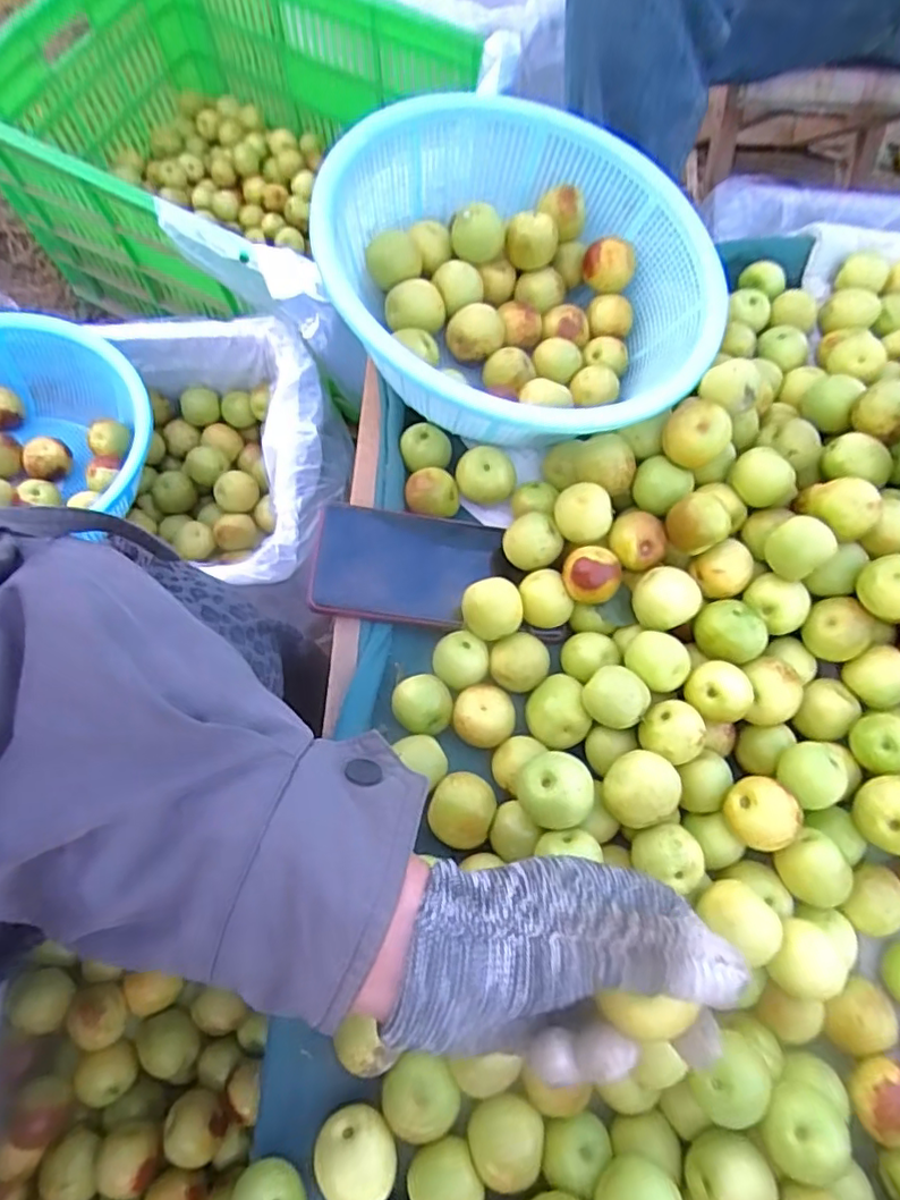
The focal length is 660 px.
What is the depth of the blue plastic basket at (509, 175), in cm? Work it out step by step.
Endpoints: (319, 270), (724, 270)
Physical size ≈ 27.0 cm
Size in pixels = 724 - 319 = 405 px
Distance from the camera = focal length * physical size / size in pixels = 660 * 27.0 / 405 = 44.0 cm
